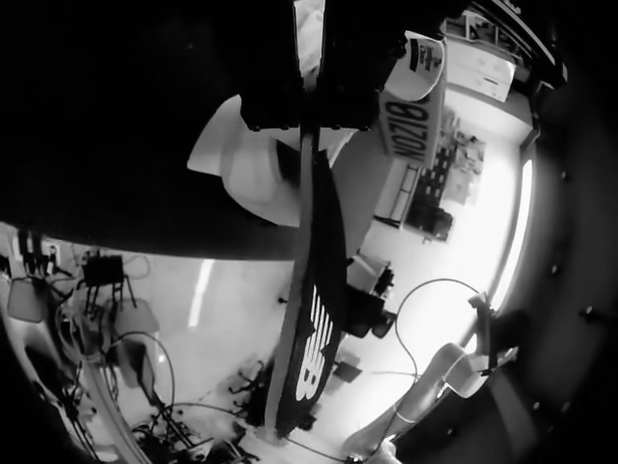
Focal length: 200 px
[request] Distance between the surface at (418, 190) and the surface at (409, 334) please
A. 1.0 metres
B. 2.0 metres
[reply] B.
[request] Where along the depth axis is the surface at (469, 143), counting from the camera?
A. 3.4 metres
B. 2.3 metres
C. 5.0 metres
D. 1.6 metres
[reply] B.
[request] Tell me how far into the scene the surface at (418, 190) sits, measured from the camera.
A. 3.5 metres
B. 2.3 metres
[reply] B.
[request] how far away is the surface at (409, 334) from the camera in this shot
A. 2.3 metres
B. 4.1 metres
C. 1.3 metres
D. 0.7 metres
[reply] A.
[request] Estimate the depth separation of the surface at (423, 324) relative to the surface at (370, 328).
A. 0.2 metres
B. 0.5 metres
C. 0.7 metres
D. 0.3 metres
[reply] C.
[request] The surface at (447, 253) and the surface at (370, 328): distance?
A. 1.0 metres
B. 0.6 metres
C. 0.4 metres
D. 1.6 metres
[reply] D.
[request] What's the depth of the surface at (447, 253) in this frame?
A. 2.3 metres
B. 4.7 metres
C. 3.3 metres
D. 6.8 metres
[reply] A.
